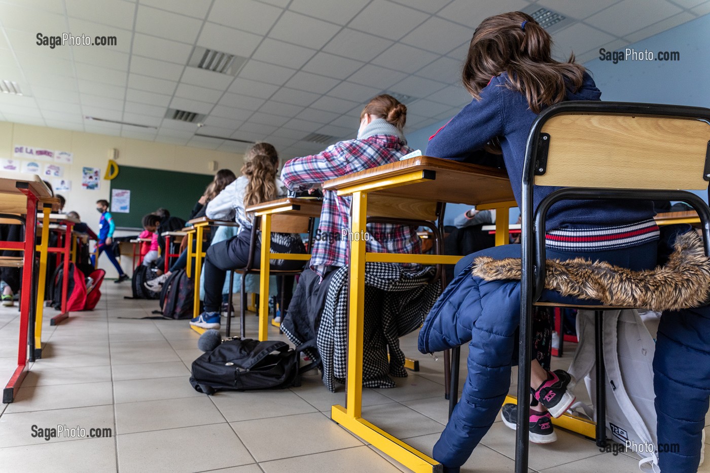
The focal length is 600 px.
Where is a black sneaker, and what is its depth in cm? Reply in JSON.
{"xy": [535, 424], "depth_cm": 160.8}
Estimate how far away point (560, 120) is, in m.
1.17
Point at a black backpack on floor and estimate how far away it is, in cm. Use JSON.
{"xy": [248, 367], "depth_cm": 201.8}
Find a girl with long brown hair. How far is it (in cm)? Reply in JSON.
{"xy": [572, 224], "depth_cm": 124.8}
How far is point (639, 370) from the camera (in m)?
1.57
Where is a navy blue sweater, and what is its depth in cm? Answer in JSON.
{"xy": [513, 138], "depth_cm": 132.4}
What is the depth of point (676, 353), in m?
1.25
